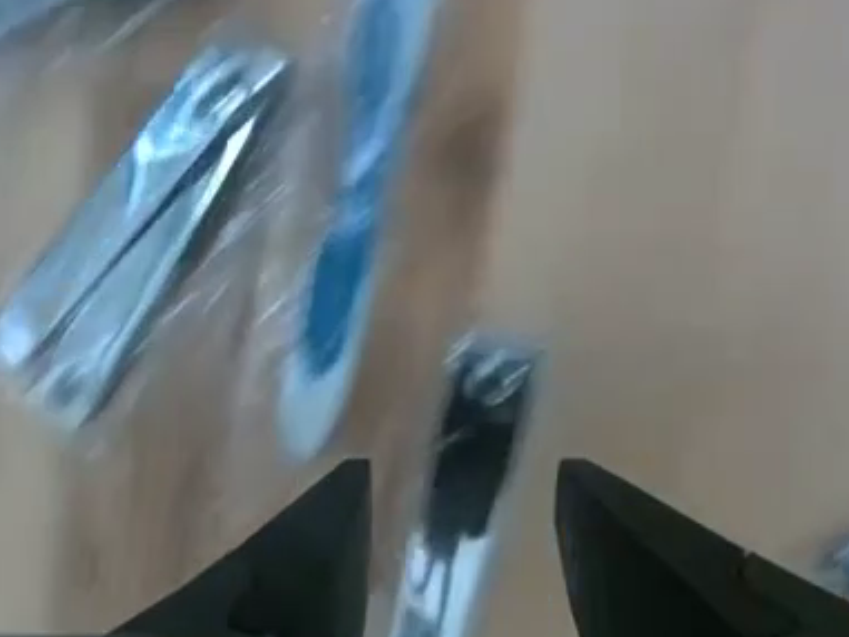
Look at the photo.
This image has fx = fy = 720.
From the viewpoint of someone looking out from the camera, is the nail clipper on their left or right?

Left.

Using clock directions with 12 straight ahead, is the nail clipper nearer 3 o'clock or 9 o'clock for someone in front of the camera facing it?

3 o'clock.

